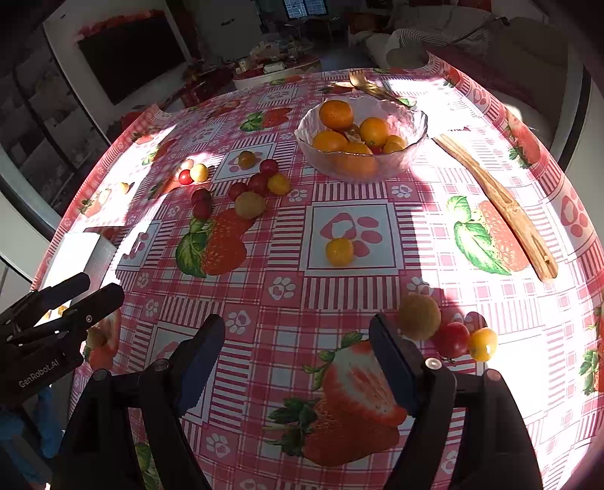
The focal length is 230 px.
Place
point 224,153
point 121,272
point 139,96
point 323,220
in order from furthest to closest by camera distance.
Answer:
point 139,96 → point 224,153 → point 121,272 → point 323,220

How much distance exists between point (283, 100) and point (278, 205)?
11.50 inches

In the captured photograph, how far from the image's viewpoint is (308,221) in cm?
19.2

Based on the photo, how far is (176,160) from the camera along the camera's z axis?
0.331 meters

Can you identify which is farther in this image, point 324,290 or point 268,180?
point 268,180

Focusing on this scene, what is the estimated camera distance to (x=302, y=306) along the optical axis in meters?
0.154

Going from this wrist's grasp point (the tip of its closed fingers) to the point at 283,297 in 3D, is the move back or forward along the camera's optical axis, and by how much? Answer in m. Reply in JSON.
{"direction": "forward", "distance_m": 0.031}

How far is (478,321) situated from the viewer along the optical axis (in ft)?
0.379

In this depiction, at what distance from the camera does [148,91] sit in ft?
6.093

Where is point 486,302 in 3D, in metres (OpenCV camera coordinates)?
(0.133, 0.031, 0.120)

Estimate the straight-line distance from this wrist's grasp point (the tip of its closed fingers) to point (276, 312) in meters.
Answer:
0.030

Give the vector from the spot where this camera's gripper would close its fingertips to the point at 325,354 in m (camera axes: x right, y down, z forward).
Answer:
(0.017, 0.024, 0.005)

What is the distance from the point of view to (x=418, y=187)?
18.4 centimetres

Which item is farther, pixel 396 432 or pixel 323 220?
pixel 323 220

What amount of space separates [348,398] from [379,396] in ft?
0.061

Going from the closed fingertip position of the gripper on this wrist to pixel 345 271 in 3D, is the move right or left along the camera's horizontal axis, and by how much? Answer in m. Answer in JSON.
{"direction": "right", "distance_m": 0.034}

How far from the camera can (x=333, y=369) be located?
12.8cm

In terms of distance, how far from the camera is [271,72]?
1245mm

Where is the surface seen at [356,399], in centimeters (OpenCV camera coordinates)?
(3.6, 8.3, 11.4)

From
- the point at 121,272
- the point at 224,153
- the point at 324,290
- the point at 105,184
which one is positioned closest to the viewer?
the point at 324,290

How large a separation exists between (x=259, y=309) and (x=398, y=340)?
0.330ft

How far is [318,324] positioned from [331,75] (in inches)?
20.69

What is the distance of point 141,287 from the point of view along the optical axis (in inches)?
7.86

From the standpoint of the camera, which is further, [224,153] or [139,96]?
[139,96]

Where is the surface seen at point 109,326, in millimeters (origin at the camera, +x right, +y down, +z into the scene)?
(-203, 76, 184)

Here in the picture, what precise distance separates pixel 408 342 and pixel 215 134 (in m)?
0.401

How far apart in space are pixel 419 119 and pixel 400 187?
7.3 centimetres
